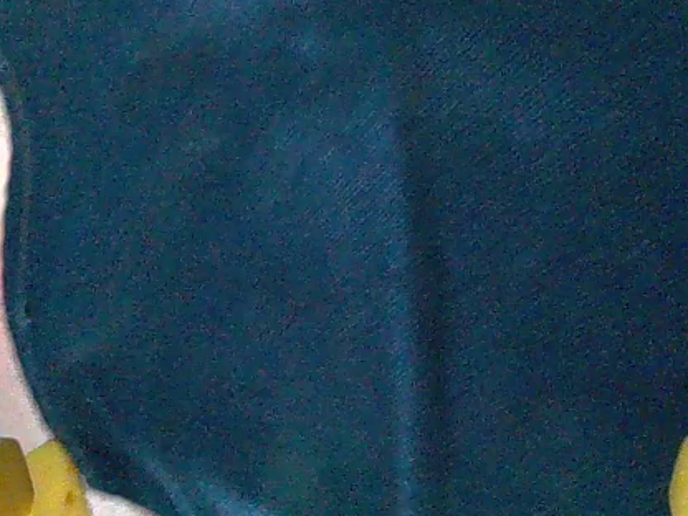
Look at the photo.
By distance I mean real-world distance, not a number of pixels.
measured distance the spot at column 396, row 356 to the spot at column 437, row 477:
28 mm
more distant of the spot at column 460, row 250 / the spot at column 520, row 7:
the spot at column 460, row 250
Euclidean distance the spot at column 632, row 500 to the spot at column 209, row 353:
128 mm
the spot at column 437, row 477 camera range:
146 mm
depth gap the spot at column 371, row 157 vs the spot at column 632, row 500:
21 mm
